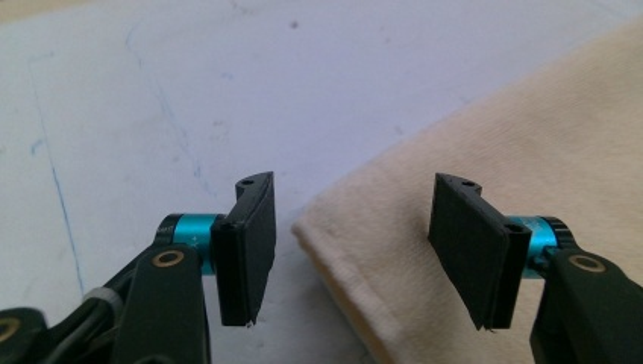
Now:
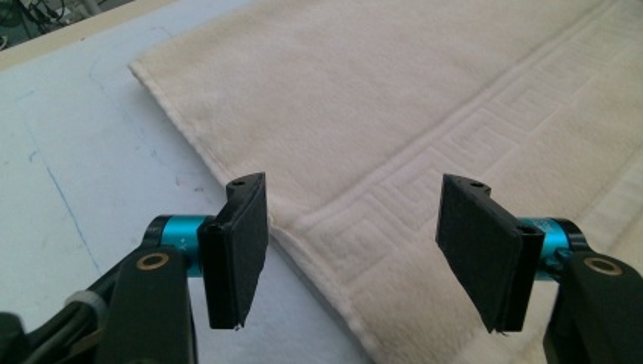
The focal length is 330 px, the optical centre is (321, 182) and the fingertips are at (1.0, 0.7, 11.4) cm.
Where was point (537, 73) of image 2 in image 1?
out of view
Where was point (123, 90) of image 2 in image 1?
[166, 69]
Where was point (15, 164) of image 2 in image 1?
[14, 155]
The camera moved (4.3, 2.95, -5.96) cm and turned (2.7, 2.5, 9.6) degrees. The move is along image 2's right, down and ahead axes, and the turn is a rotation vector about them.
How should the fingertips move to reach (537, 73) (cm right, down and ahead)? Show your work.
Match in image 1: out of view, so can't triangulate
Depth by eye ≈ 22.7 cm
Right of the camera ≈ 15.0 cm
Down from the camera ≈ -7.6 cm
Offset = (right, down, depth) − fingertips = (15.0, -7.6, 22.7) − (1.0, 0.7, 11.4) = (14.0, -8.3, 11.3) cm
Between the fingers? no
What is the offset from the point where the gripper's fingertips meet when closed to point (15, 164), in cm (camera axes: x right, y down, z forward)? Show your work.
Match in image 1: (14, 155)
Lens distortion: small
With the camera's turn undone = (14, 155) rotated by (-2.7, -2.5, -9.6) degrees = (-13, 225)
Shift in y = 225 − 164 = 61 px
Pixels from centre = 225 − 182 = 43 px
Depth = (focal length × move down − pixels from centre × move ahead) / shift = (330 × 2.95 − 43 × (-5.96)) / 61 = (973.5 − (-256.28)) / 61 = 1229.78 / 61 = 20.2 cm
Right of the camera ≈ -18.9 cm
Down from the camera ≈ -1.1 cm
Offset = (right, down, depth) − fingertips = (-18.9, -1.1, 20.2) − (1.0, 0.7, 11.4) = (-19.9, -1.8, 8.8) cm
Between the fingers? no
